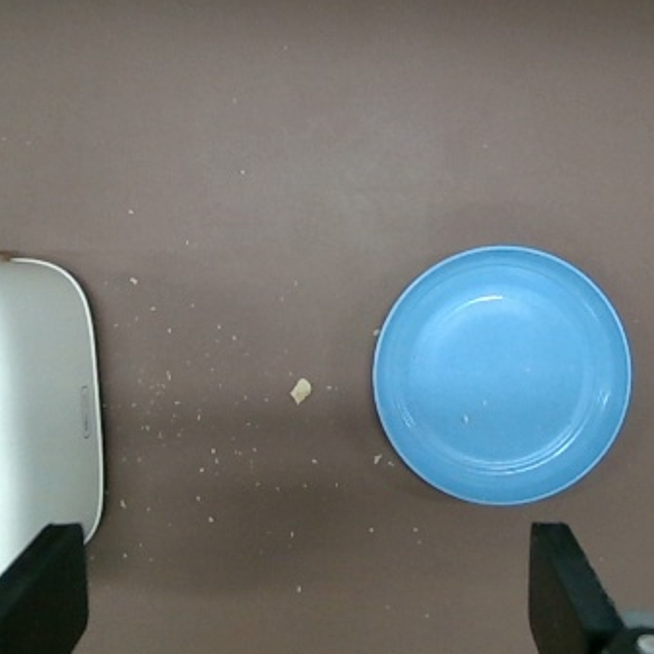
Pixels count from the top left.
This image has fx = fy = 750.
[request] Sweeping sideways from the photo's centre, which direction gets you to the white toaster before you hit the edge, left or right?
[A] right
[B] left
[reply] B
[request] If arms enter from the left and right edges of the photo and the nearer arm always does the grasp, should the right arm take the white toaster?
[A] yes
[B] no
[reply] B
